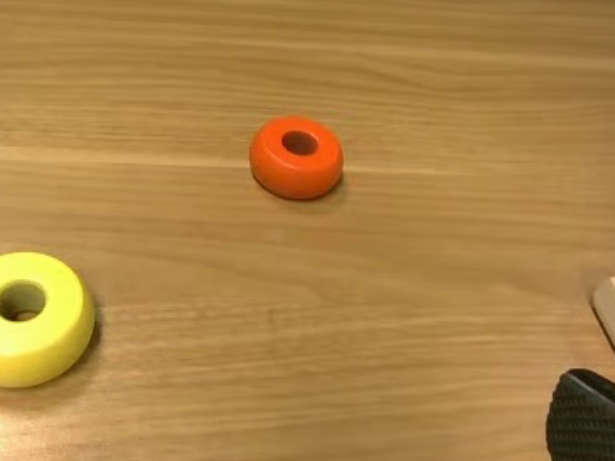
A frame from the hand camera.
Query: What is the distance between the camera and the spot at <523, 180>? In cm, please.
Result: 35 cm or so.
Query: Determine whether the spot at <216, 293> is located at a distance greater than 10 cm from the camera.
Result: yes
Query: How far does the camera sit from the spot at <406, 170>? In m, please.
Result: The depth is 0.34 m.
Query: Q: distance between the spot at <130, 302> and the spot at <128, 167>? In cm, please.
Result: approx 8 cm
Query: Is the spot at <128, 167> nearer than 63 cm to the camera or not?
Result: yes
